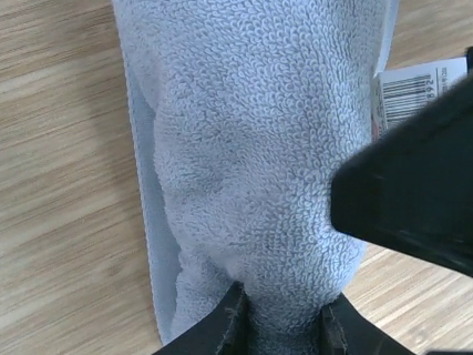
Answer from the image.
With respect to the gripper tips, the lateral displacement of the small white tag seen at x=402, y=92 is 4cm to the right.
The forward offset of the small white tag seen at x=402, y=92 from the gripper's fingertips along the gripper's axis is 4cm.
From the fingertips, the distance to the grey towel seen at x=253, y=60 comes to 8cm.
